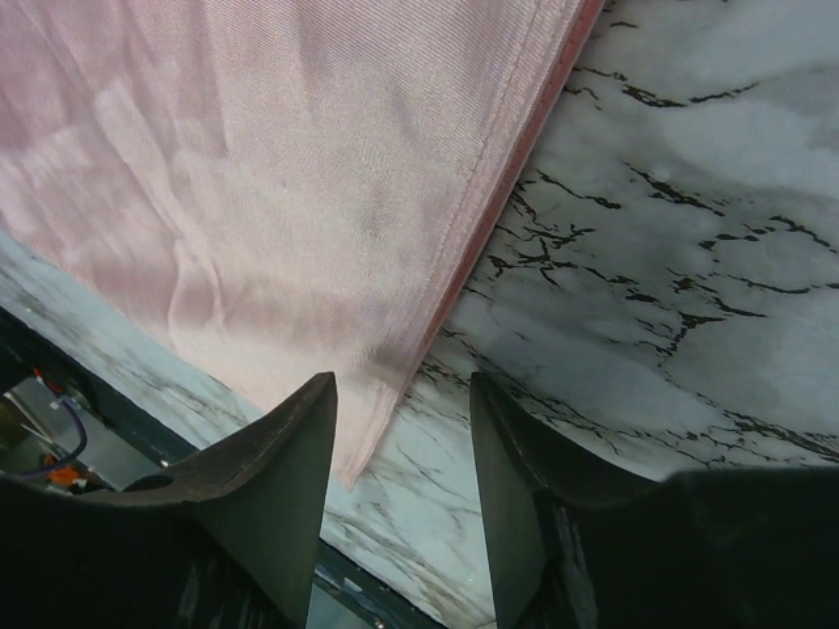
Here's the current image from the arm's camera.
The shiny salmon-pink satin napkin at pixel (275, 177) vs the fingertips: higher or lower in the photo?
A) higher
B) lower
A
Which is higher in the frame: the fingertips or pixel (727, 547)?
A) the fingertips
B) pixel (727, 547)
A
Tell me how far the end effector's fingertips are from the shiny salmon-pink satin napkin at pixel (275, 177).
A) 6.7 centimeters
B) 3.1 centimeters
A
